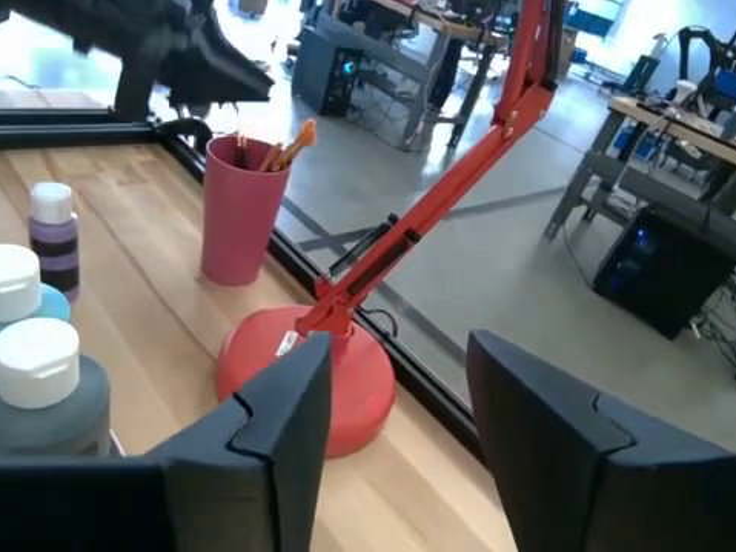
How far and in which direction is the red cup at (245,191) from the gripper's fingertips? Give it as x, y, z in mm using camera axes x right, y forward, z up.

(-113, 324, 87)

